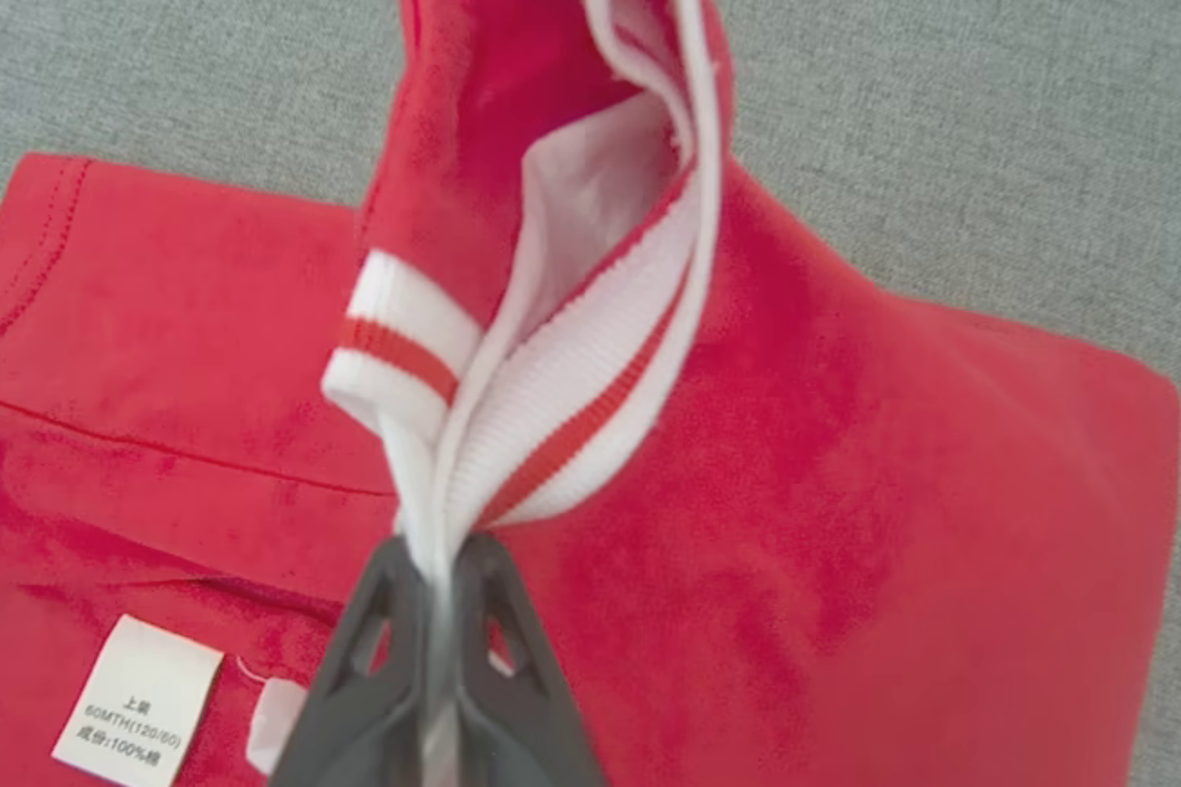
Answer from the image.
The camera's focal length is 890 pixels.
right or left: where does the white care label have to go to get to the flat red cloth at 902,580?

Right

With fingers that open to 50 millimeters, is the white care label narrow enough for the gripper to close around it?

Yes

in the photo, does the white care label have to go down or up to get to the flat red cloth at 902,580?

Up

